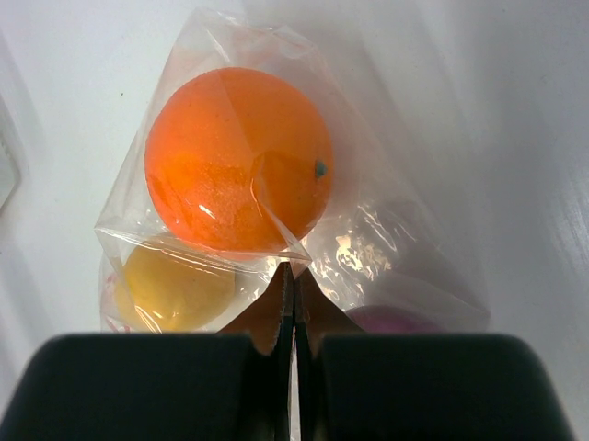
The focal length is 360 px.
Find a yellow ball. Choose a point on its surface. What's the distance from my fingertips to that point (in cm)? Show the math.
Where the fingertips would meet: at (293, 271), depth ≈ 14.9 cm
Yellow ball: at (168, 293), depth ≈ 19.0 cm
Forward = object depth - fingertip depth = 19.0 - 14.9 = 4.1 cm
Right of the fingertips ≈ -6.7 cm
Down from the fingertips ≈ 1.7 cm
Distance = √(forward² + right² + down²) = √(4.1² + (-6.7)² + 1.7²) = 8.0 cm
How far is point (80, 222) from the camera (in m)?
0.31
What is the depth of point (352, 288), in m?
0.18
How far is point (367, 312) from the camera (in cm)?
17.1
